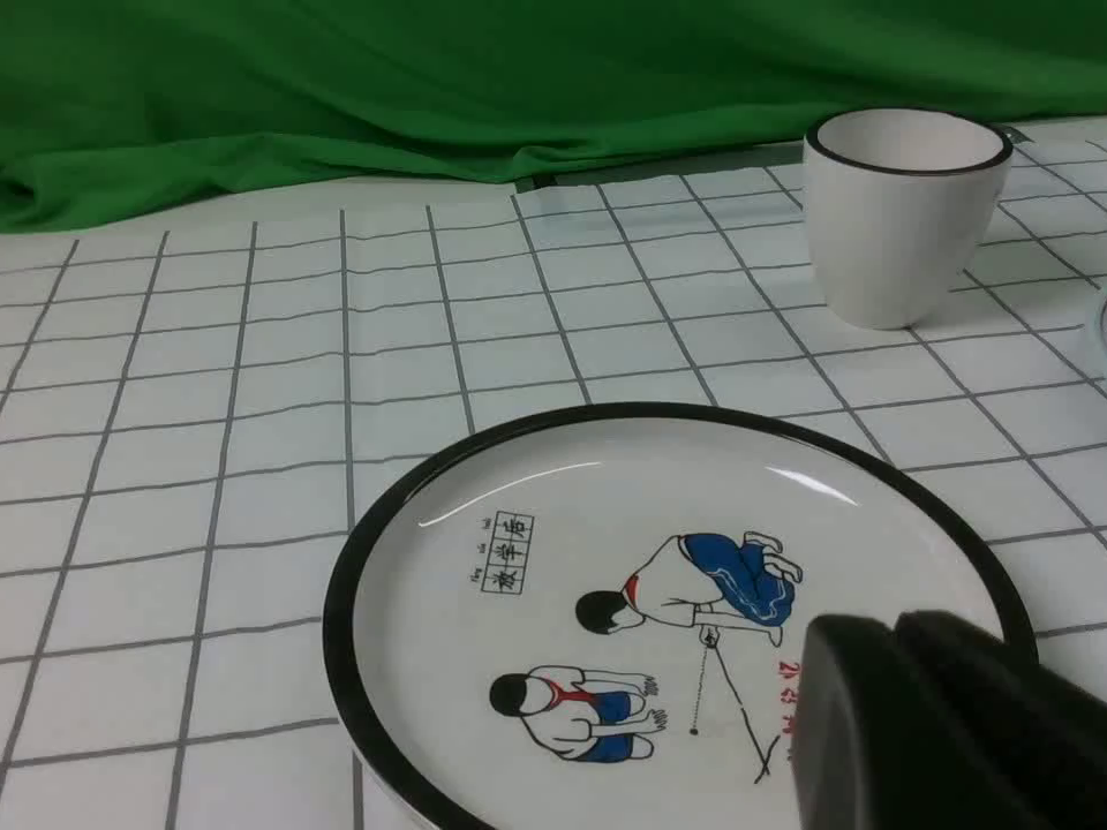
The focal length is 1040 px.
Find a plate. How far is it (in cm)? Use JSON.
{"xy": [592, 568], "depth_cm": 31.9}
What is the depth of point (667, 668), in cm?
28.7
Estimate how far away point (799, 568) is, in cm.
31.5
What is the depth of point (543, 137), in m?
0.598
